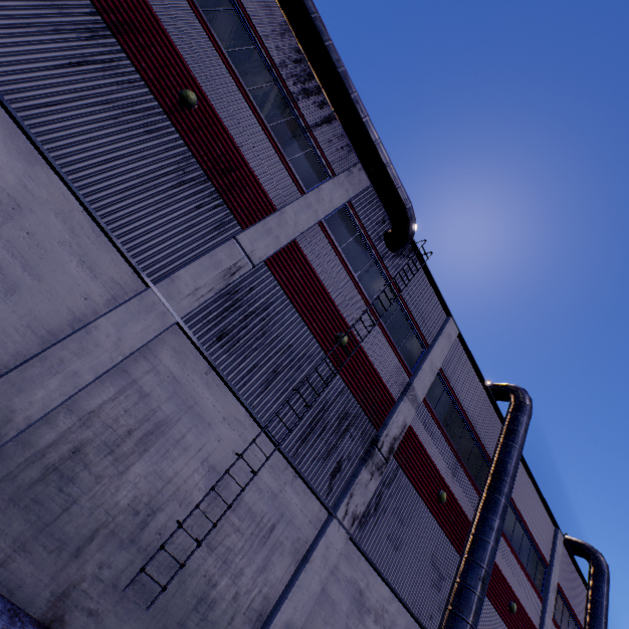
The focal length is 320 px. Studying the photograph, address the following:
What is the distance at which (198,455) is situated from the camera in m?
7.48

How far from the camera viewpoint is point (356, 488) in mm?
10005

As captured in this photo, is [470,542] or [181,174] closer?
[181,174]

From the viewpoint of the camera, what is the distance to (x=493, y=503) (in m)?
12.3

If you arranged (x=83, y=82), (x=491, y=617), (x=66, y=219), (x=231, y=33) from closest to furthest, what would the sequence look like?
(x=66, y=219)
(x=83, y=82)
(x=231, y=33)
(x=491, y=617)

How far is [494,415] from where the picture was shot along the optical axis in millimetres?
16828

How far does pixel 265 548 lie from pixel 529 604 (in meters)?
17.0

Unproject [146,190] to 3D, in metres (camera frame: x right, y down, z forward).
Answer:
(-3.94, -2.92, 7.56)

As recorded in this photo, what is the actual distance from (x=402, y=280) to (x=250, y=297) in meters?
6.79

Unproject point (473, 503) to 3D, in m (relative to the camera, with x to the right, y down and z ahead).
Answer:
(7.15, 8.48, 14.41)

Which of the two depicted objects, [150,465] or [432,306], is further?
[432,306]

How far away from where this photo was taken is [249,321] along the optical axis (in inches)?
345

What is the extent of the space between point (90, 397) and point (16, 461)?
4.62 feet

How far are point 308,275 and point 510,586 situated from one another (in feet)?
58.9

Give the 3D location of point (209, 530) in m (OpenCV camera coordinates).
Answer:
(-2.31, 4.76, 7.16)

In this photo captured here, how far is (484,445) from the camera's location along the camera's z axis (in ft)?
51.7

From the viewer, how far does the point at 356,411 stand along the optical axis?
1074 centimetres

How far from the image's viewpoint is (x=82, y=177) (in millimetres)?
6801

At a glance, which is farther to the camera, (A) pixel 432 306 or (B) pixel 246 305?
(A) pixel 432 306

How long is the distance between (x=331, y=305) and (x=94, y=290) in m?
6.49

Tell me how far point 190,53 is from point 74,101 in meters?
3.61

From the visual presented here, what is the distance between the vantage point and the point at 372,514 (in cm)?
1056

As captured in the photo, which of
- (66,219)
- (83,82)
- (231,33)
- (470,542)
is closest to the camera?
(66,219)
